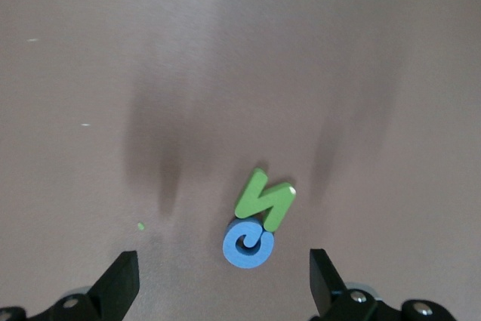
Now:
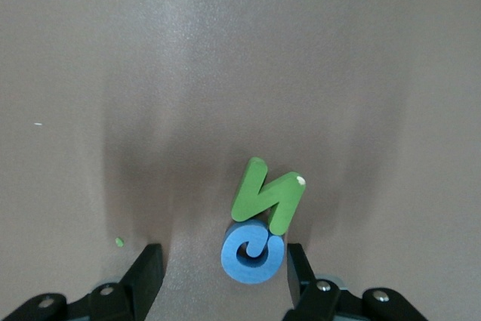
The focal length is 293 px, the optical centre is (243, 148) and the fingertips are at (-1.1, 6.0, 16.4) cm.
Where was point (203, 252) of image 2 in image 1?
[207, 240]
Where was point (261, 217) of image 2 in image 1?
[258, 216]
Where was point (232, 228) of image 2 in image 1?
[233, 223]
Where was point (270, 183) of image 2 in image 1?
[268, 189]
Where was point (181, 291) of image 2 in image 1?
[186, 270]
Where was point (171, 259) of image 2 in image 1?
[180, 244]
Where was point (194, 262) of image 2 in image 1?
[199, 247]
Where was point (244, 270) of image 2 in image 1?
[240, 257]
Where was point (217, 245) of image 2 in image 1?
[220, 235]
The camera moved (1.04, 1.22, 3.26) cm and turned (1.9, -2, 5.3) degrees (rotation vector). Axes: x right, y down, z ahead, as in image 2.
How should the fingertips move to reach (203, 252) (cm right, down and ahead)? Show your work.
Same point in image 1: (207, 240)
Lens distortion: small
Without the rotation = (207, 240) rotated by (-1.9, 2, -5.3) degrees = (226, 253)
Parallax in x = 226 - 203 = 23 px
Pixels from centre = 226 - 243 = -17 px
Depth = (focal length * move right - pixels from centre * move ahead) / parallax = (293 * 1.04 - (-17) * 3.26) / 23 = (304.72 - (-55.42)) / 23 = 360.14 / 23 = 15.7 cm
Right of the camera = (x - centre x) * depth / focal length = (203 - 243) * 15.7 / 293 = -2.1 cm
Down from the camera = (y - centre y) * depth / focal length = (252 - 148) * 15.7 / 293 = 5.6 cm
From the fingertips = (right, down, depth) - fingertips = (-2.1, 5.6, 15.7) - (-1.1, 6.0, 16.4) = (-1.0, -0.4, -0.7) cm
Would closing now pinch that exact spot? yes
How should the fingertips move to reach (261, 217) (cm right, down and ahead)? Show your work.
Same point in image 1: (258, 216)
Lens distortion: small
Without the rotation = (258, 216) rotated by (-1.9, 2, -5.3) degrees = (275, 224)
Parallax in x = 275 - 261 = 14 px
Pixels from centre = 275 - 243 = 32 px
Depth = (focal length * move right - pixels from centre * move ahead) / parallax = (293 * 1.04 - 32 * 3.26) / 14 = (304.72 - 104.32) / 14 = 200.4 / 14 = 14.3 cm
Right of the camera = (x - centre x) * depth / focal length = (261 - 243) * 14.3 / 293 = 0.9 cm
Down from the camera = (y - centre y) * depth / focal length = (217 - 148) * 14.3 / 293 = 3.4 cm
From the fingertips = (right, down, depth) - fingertips = (0.9, 3.4, 14.3) - (-1.1, 6.0, 16.4) = (2.0, -2.6, -2.1) cm
Would closing now pinch that exact spot? no
